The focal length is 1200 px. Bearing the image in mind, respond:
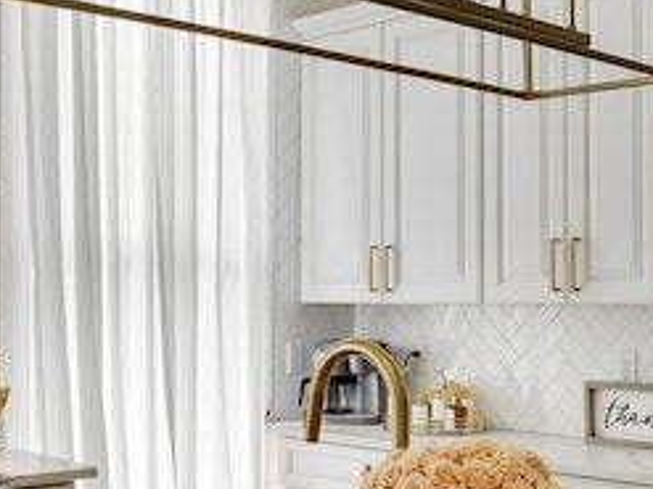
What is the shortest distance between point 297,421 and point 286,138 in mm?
1138

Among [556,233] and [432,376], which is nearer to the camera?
[556,233]

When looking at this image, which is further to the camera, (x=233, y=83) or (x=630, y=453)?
(x=233, y=83)

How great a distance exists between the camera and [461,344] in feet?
15.4

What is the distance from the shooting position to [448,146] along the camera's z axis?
4.36 meters

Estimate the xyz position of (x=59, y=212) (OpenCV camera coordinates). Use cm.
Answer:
(-90, -11, 403)

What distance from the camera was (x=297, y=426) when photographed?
14.9 ft

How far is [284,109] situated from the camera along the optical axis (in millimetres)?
4880

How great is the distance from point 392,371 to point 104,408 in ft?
7.61

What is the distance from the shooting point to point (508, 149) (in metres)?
4.17

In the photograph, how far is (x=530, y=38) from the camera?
187 centimetres

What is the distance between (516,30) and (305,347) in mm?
3167

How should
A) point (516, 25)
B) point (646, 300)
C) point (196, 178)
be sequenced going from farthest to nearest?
1. point (196, 178)
2. point (646, 300)
3. point (516, 25)

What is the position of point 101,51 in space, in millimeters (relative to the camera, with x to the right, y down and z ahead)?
(-781, -668, 4157)

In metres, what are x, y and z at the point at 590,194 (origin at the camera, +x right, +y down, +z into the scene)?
(0.84, -0.16, 3.92)

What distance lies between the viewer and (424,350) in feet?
15.8

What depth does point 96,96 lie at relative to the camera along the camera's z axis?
413cm

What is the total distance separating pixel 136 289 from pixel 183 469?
0.70 m

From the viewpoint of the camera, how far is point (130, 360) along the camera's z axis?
421 cm

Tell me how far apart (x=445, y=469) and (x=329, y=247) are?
123 inches

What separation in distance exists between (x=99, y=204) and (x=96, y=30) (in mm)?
603

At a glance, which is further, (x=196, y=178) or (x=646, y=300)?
(x=196, y=178)

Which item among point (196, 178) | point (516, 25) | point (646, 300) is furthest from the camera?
point (196, 178)
